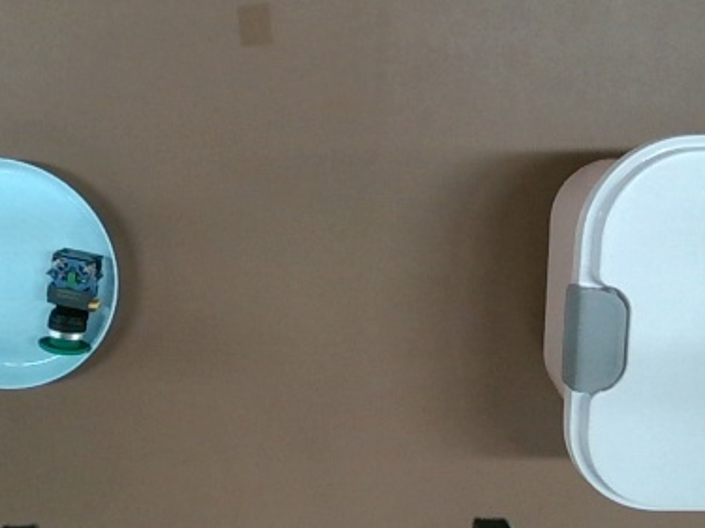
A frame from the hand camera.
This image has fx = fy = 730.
Tell me the distance from the camera to the surface at (536,322). Looks like 602 millimeters.
How far is the surface at (467,134) to the surface at (46,374)? About 383 millimeters.
i need the depth for the surface at (595,472) Around 463 millimeters.
Where along the depth axis is the surface at (294,374), counting from the camera? Roughly 599 millimeters.
If I'm looking through this camera, how far away is the surface at (555,119)? About 567 millimeters.
Can you tell how far the surface at (467,134) is from the camera? Around 566 millimeters.
What is the depth value of the surface at (187,495)? Somewhere near 617 millimeters.
Taking 1000 millimeters as the threshold, is the surface at (46,374) beyond it from the camera? no
